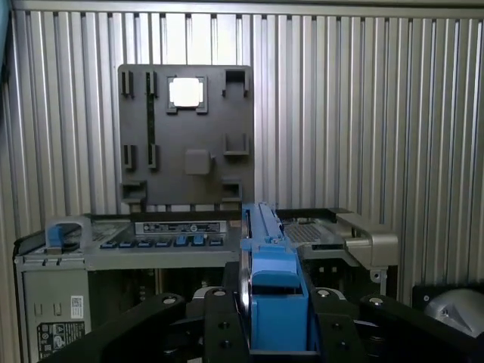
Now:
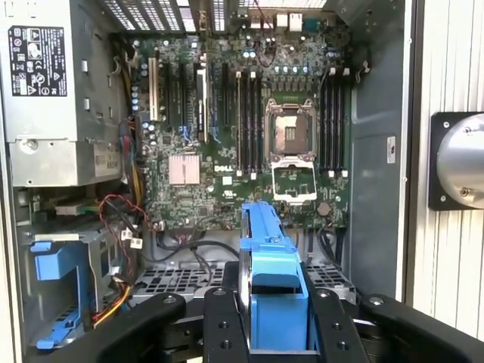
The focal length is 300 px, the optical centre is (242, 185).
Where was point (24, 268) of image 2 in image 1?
out of view
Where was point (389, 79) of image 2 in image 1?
hidden
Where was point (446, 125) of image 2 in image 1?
[426, 299]
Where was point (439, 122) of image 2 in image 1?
[419, 295]
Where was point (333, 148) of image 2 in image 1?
hidden
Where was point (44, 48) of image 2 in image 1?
[67, 338]
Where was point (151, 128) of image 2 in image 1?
hidden
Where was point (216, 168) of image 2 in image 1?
hidden
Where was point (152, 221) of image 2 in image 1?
out of view
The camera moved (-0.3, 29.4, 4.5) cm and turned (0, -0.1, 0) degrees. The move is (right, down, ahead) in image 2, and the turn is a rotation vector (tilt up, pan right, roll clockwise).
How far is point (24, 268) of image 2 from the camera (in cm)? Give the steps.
Match in image 1: out of view, so can't triangulate
Estimated depth ≈ 30.7 cm
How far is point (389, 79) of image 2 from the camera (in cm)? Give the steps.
Match in image 1: hidden, so can't triangulate
Estimated depth ≈ 33.9 cm
